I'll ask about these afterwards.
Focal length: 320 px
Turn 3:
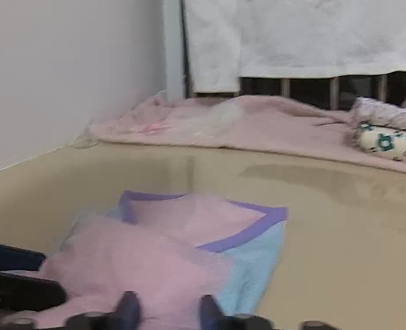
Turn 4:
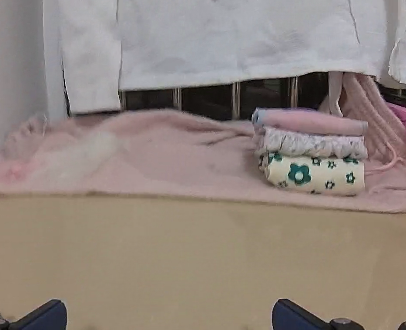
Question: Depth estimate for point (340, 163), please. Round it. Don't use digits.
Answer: forty-one centimetres

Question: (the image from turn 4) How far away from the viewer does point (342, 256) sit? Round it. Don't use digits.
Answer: thirty centimetres

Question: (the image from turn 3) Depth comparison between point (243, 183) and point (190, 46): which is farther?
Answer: point (190, 46)

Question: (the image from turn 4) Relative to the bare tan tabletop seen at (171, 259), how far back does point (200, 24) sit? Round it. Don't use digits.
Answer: thirty-four centimetres

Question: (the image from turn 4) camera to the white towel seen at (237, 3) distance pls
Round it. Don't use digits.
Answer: sixty-one centimetres

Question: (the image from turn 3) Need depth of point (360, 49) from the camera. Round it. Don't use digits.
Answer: sixty-seven centimetres

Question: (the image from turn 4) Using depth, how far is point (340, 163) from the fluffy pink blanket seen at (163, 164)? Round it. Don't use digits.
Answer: twenty-six centimetres

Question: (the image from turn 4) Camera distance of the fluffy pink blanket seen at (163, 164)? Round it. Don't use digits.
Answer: forty-nine centimetres

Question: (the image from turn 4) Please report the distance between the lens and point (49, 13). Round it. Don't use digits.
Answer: seventy-nine centimetres

